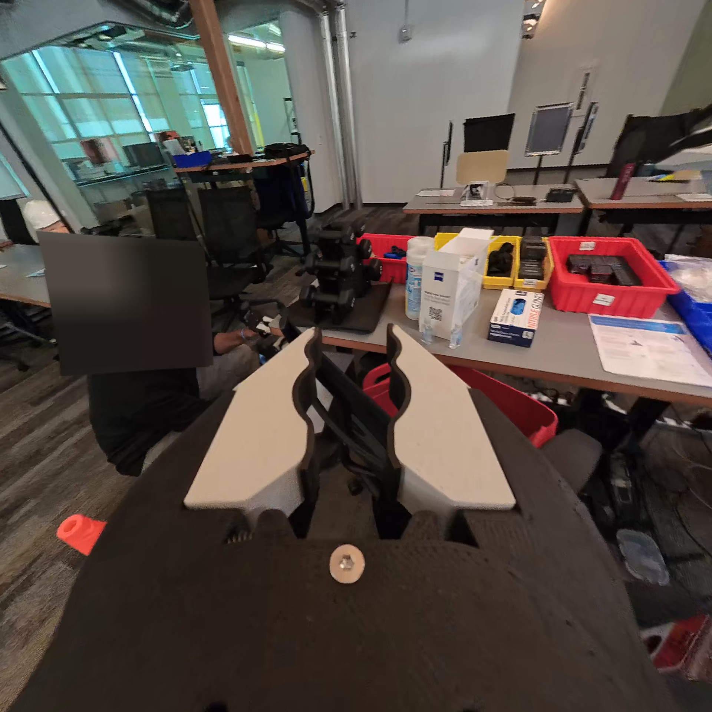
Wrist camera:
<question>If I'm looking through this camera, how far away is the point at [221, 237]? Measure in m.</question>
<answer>About 2.333 m.</answer>
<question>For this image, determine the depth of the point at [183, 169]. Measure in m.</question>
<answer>Close to 2.874 m.</answer>
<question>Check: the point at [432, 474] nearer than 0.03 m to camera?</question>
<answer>no</answer>
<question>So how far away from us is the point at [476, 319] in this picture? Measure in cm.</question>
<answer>The camera is 95.4 cm from the point at [476, 319].</answer>
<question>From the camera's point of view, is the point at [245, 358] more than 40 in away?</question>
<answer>yes</answer>
